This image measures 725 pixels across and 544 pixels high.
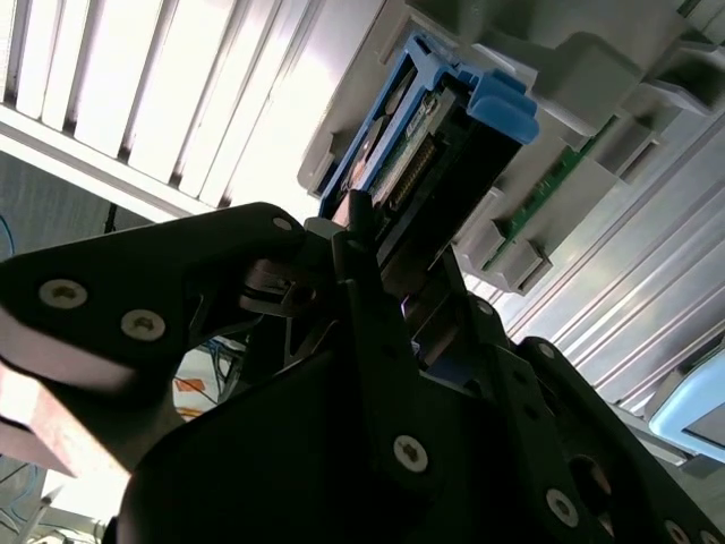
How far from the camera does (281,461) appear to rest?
2.53 inches

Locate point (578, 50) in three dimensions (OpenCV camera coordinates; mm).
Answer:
(78, -79, 160)

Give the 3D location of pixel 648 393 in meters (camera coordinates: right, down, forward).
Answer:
(0.293, 0.127, 0.453)

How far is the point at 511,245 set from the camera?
352 mm

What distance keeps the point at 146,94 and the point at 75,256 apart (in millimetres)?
281

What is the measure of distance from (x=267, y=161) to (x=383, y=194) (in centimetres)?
20.7

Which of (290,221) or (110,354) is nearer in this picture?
(110,354)

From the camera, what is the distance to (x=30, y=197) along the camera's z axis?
49.64 inches

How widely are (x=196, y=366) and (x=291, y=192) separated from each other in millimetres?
1224

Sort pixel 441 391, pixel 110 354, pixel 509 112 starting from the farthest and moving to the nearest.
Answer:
pixel 509 112 → pixel 441 391 → pixel 110 354

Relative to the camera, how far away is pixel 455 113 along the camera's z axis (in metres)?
0.12

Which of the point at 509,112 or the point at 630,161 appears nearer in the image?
the point at 509,112

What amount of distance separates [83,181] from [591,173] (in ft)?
1.26

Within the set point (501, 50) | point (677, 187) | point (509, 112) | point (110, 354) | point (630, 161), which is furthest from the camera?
point (677, 187)

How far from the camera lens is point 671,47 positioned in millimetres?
276

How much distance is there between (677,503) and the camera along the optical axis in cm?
8.7

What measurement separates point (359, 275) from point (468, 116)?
0.05m

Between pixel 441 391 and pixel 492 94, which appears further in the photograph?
pixel 492 94

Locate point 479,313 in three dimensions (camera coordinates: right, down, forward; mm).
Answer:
(32, 12, 121)

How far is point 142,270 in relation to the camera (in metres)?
0.08

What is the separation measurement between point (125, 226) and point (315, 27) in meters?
1.20

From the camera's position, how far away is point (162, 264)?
0.08 m

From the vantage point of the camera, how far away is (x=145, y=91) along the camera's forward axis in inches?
12.11
